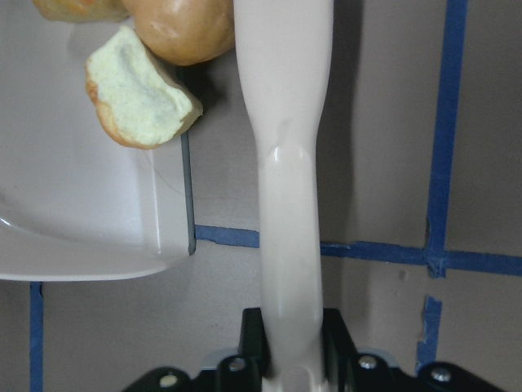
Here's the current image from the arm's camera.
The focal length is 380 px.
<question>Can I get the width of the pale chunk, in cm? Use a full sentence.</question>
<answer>The real width of the pale chunk is roughly 5.8 centimetres.</answer>
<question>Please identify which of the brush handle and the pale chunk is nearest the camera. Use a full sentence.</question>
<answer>The brush handle and the pale chunk differ in depth, and the closer of them is the brush handle.</answer>
